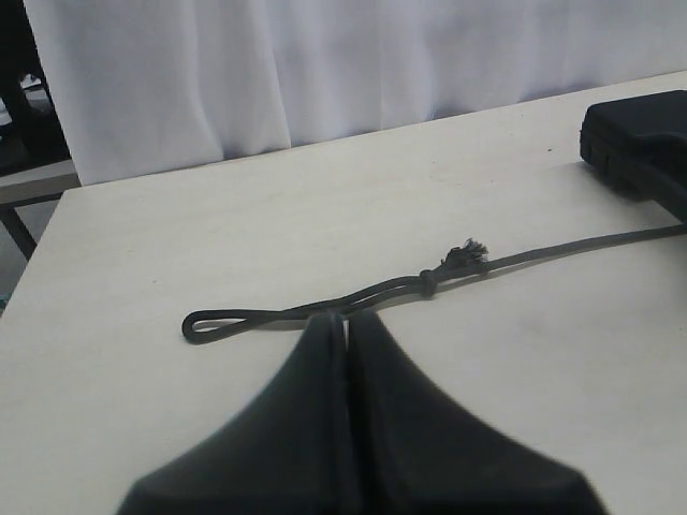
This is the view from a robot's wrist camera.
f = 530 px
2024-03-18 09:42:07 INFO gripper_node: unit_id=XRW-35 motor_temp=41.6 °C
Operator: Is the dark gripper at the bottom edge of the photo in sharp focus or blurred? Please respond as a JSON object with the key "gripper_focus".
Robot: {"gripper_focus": "blurred"}
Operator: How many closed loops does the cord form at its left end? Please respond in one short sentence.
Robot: The cord forms one loop at its left end.
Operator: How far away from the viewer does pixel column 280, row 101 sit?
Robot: 65.1 cm
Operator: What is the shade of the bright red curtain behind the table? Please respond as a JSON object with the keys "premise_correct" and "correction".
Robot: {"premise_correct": false, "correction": "The curtain behind the table is not bright red; it is white."}
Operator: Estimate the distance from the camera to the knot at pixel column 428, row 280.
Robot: 41.3 cm
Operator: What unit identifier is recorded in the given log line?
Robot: XRW-35
